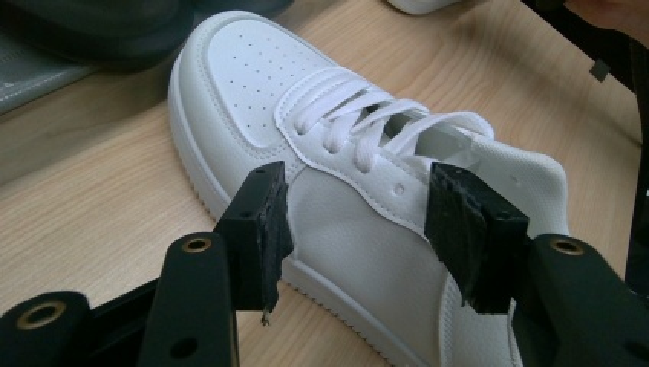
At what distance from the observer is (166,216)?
17.4cm

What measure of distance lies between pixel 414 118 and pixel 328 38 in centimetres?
16.4

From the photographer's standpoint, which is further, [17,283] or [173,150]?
[173,150]

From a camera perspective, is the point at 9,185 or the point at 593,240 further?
the point at 593,240

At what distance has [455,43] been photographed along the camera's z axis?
0.342 metres

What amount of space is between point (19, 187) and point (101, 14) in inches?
3.77

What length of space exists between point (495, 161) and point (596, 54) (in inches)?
19.20

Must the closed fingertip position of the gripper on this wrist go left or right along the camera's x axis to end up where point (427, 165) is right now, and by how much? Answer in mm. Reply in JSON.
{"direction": "right", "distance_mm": 26}

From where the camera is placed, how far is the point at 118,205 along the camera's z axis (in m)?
0.168

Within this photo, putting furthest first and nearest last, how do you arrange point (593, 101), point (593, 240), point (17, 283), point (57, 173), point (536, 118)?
1. point (593, 101)
2. point (536, 118)
3. point (593, 240)
4. point (57, 173)
5. point (17, 283)

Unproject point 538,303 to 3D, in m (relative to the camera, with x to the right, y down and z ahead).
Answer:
(0.043, 0.024, 0.066)

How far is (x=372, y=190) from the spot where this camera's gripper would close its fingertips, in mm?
10

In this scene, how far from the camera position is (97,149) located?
0.580 ft

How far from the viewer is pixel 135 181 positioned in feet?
0.579

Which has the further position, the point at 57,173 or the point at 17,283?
the point at 57,173

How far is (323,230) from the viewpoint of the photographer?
0.461 feet

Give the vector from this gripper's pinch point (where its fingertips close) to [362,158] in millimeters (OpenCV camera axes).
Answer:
(5, -12, 20)

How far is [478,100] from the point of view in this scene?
12.28 inches

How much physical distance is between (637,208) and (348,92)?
0.376m

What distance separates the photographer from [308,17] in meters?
0.282

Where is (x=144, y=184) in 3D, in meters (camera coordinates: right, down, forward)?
(-0.096, 0.000, 0.177)

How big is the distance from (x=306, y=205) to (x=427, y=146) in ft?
0.189

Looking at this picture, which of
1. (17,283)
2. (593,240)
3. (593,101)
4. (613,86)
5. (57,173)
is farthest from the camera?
(613,86)

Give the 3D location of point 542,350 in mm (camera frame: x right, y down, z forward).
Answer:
(42, 32, 63)

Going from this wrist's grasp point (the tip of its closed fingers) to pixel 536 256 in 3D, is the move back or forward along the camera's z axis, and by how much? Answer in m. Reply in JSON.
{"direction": "back", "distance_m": 0.045}

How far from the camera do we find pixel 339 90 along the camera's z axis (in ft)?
0.494

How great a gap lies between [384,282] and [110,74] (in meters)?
0.196
